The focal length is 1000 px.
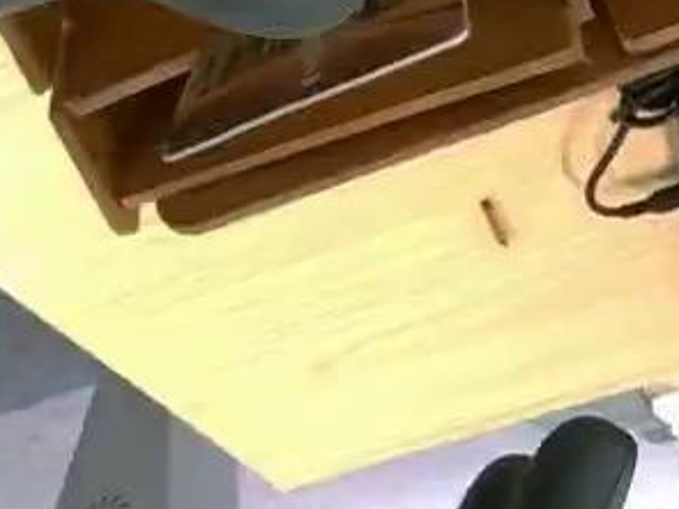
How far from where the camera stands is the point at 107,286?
0.474 meters

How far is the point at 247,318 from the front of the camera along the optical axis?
0.512 meters

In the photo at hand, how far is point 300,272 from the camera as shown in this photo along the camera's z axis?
0.484 metres

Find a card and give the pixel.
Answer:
(304, 51)

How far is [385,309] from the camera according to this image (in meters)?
0.524

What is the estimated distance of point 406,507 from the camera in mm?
2955

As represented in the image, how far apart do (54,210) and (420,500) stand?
103.58 inches

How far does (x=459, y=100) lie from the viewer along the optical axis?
20.8 cm

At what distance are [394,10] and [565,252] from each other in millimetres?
337

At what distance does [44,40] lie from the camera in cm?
21.2

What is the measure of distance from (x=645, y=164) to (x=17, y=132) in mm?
263

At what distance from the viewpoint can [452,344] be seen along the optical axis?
22.01 inches

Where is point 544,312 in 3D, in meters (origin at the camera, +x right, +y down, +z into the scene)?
(0.113, 0.032, 0.543)

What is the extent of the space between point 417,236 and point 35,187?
0.559ft

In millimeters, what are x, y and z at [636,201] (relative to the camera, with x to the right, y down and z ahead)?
(137, -24, 457)
